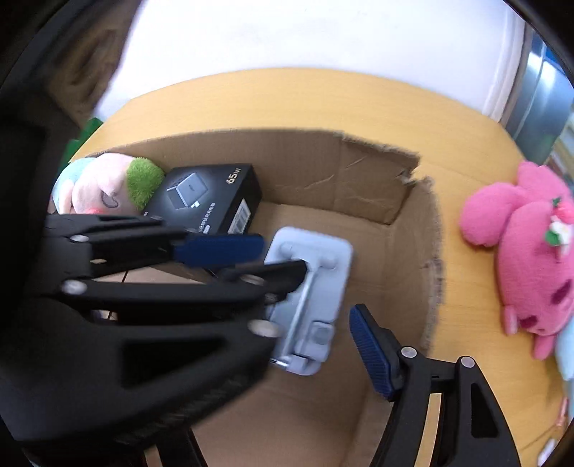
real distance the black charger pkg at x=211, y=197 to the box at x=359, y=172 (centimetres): 12
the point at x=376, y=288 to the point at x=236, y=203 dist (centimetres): 13
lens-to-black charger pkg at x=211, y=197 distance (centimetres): 16
